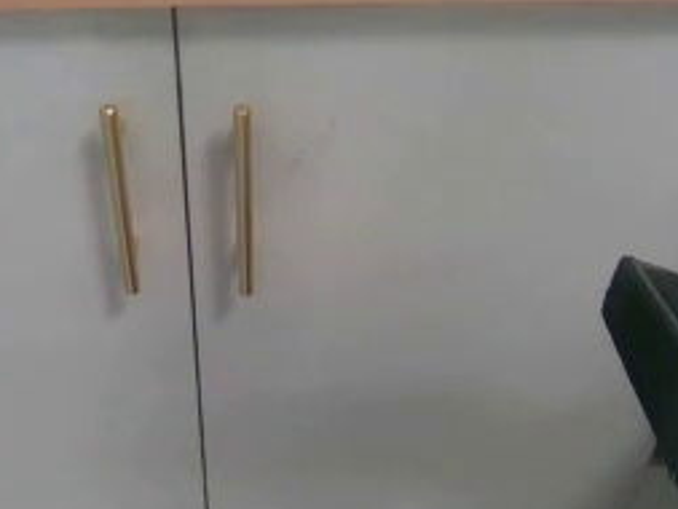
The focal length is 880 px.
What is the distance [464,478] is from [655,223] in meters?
0.308

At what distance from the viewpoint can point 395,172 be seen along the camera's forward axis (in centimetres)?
59.7

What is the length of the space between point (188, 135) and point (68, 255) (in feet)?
0.446

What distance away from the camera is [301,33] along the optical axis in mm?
526

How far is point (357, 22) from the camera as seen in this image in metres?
0.525

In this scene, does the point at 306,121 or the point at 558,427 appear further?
the point at 558,427

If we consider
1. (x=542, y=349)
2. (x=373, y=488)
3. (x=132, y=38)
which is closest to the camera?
(x=132, y=38)

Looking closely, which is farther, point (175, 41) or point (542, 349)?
point (542, 349)

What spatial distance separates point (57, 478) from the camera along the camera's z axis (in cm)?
77.7

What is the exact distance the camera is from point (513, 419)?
77.1 centimetres

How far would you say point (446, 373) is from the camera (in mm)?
726

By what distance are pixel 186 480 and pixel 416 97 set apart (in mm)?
432

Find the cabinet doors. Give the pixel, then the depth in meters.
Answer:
[172,212], 0.600 meters

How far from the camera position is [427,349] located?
70.6cm

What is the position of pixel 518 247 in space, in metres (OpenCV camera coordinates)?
(0.127, -0.003, 0.648)

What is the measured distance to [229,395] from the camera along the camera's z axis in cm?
72.3

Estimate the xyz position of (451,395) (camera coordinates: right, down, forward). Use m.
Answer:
(0.094, 0.121, 0.744)

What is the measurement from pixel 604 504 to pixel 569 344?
0.239 meters
